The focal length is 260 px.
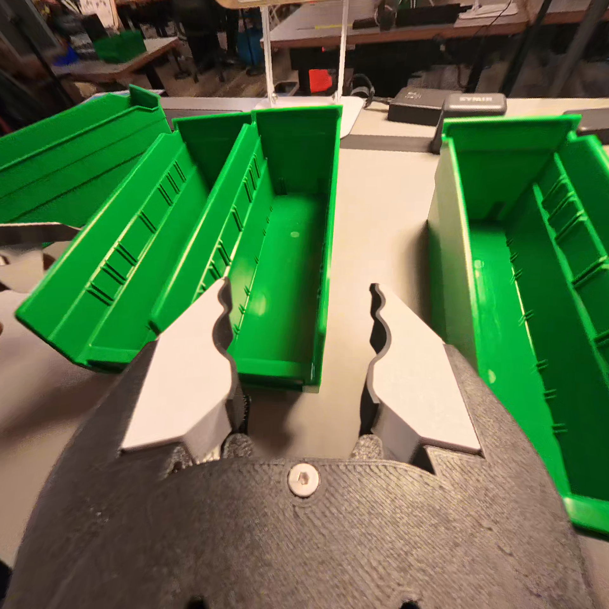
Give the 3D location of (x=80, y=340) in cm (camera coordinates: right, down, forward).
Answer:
(-17.3, 2.8, 19.7)

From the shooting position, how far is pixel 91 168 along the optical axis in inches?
14.02

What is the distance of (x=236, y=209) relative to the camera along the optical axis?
0.247 meters

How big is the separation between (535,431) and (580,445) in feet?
0.076

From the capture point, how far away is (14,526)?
19.1 cm

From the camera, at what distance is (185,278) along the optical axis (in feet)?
0.587

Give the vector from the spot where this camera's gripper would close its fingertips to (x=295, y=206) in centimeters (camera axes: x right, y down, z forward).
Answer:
(-1.1, -12.0, 20.0)

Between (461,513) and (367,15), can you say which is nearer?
(461,513)

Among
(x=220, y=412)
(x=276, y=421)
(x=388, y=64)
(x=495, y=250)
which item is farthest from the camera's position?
(x=388, y=64)

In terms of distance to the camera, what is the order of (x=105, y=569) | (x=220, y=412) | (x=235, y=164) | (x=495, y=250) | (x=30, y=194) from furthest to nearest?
(x=30, y=194) → (x=495, y=250) → (x=235, y=164) → (x=220, y=412) → (x=105, y=569)

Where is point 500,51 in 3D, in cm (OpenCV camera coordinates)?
(88.7, -114.8, 116.0)

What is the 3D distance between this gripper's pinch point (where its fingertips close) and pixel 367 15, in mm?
1942

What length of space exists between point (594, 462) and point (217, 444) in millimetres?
222

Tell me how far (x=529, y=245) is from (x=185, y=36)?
4.669 metres

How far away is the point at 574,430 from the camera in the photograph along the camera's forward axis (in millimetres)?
168

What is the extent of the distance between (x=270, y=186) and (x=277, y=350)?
0.761ft

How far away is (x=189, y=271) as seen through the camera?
0.182 metres

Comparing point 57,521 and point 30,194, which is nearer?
point 57,521

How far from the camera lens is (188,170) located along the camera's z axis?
1.085 ft

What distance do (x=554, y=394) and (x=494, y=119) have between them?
23.4 cm

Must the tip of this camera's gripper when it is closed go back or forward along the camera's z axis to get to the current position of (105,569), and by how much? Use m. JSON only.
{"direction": "back", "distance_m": 0.113}

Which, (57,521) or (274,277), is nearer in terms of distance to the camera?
(57,521)

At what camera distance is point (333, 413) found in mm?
207

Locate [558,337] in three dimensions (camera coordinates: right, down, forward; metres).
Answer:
(0.191, 0.025, 0.192)

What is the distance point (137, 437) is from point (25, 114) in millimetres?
2587

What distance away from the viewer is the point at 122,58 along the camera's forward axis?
72.06 inches

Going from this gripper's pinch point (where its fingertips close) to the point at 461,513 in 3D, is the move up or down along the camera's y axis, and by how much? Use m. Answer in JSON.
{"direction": "down", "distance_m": 0.053}
